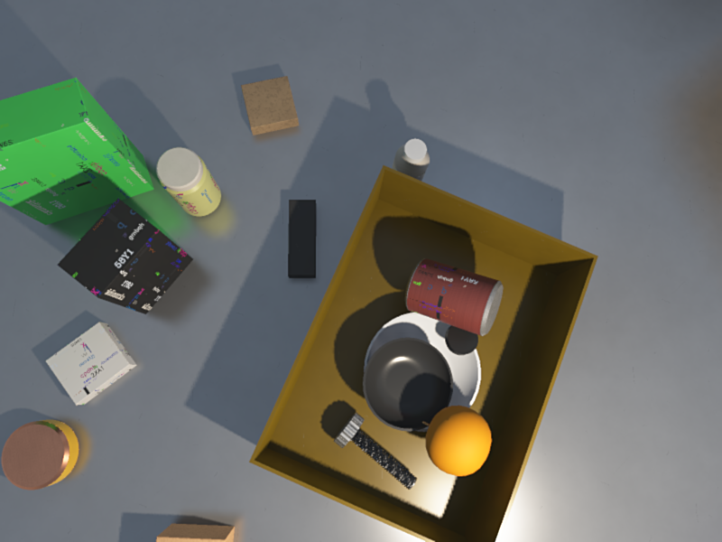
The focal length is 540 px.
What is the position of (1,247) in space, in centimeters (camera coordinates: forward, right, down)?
(77.5, -52.0, -3.5)

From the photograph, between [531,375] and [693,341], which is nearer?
[531,375]

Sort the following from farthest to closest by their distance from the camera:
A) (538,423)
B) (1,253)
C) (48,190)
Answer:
(1,253) → (48,190) → (538,423)

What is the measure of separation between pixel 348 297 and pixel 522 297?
25.7 cm

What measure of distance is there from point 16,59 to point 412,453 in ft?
2.776

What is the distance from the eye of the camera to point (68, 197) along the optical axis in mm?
731

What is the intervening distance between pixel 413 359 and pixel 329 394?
0.422 ft

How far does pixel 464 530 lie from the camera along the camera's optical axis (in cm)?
72.4

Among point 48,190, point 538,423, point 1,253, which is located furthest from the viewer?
point 1,253

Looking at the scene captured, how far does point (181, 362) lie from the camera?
75.4 centimetres

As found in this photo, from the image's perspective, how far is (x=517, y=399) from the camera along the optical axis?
0.742 metres

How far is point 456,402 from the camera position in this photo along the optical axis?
2.403 ft

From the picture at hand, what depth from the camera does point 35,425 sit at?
0.696 m

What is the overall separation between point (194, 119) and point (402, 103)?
32.4cm

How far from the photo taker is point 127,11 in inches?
33.85

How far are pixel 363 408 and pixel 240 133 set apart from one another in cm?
45.3

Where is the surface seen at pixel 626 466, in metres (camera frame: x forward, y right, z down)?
(0.753, 0.373, 0.274)

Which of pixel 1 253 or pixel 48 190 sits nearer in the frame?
pixel 48 190

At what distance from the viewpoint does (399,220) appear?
807 millimetres

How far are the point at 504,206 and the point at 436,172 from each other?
0.117 meters

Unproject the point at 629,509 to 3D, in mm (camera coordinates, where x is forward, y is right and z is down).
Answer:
(742, 372, 329)

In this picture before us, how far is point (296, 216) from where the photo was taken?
0.781 metres

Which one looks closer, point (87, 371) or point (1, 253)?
point (87, 371)
